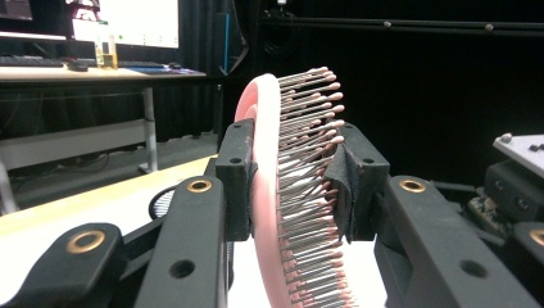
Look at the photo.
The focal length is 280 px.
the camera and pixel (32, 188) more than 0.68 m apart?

yes

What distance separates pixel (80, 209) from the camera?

42.0 cm

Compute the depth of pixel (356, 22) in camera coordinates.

115.8 cm

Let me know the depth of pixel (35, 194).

157.2 cm

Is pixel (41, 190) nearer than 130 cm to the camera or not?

no

